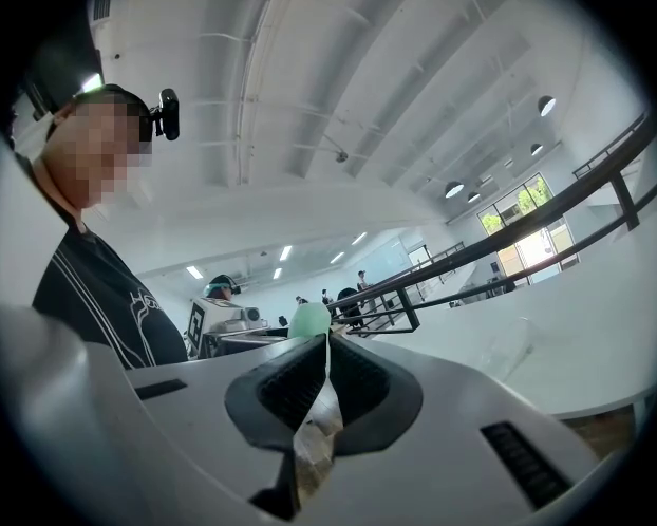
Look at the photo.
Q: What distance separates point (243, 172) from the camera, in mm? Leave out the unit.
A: 2426
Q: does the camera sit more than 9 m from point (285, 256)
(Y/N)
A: N
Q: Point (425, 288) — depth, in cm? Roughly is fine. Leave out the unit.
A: 487
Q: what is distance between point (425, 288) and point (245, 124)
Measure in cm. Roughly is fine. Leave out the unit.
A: 615
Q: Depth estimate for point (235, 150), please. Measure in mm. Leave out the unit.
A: 1969
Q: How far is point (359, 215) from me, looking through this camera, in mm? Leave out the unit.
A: 4150
